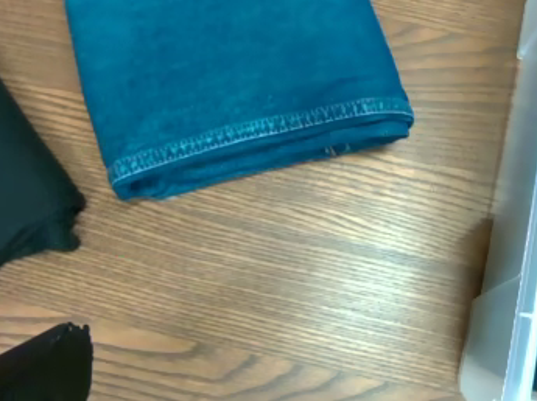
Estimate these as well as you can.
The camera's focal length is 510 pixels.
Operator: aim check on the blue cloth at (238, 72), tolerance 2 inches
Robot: No
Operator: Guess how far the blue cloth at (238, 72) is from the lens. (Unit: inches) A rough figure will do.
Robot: 13 inches
